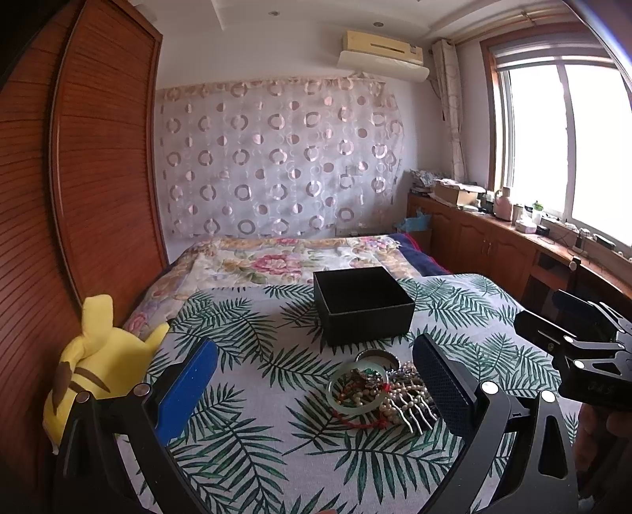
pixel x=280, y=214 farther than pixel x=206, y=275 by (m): 1.1
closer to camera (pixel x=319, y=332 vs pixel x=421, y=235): pixel x=319, y=332
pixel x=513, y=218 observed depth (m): 1.3
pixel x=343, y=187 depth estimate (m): 2.2
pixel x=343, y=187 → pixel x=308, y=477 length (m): 2.2
